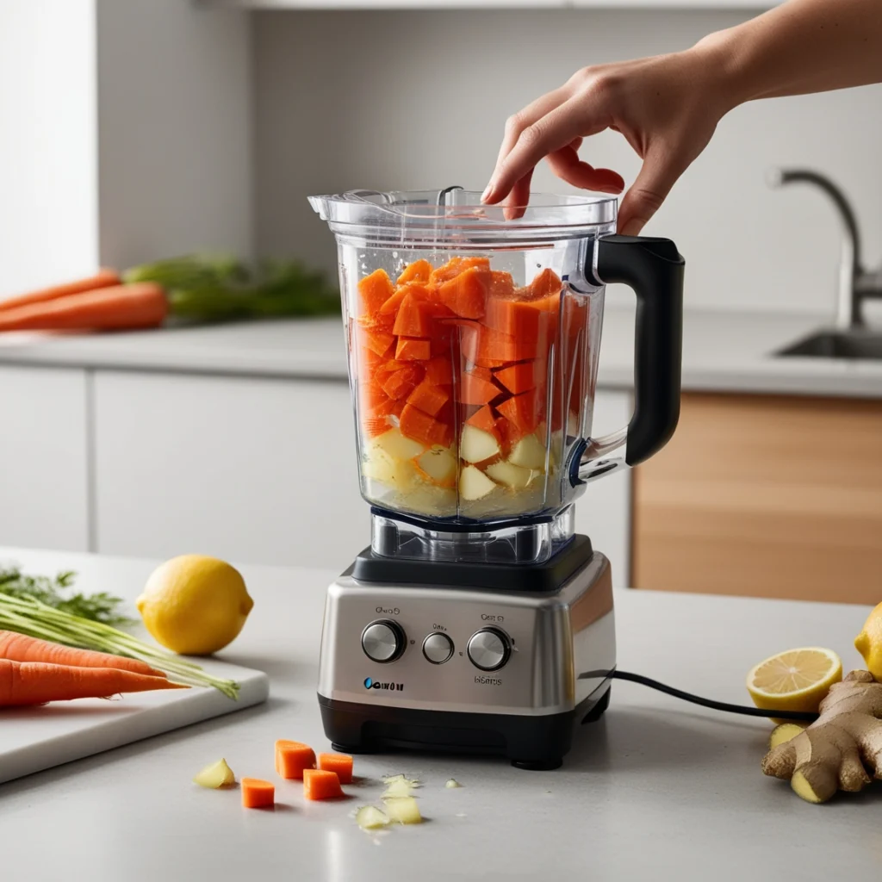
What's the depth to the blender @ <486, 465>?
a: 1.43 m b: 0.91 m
a
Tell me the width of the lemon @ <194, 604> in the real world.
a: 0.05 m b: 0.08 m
b
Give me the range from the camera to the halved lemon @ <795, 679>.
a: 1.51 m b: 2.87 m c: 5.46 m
a
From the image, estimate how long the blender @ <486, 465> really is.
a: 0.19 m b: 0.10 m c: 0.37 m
c
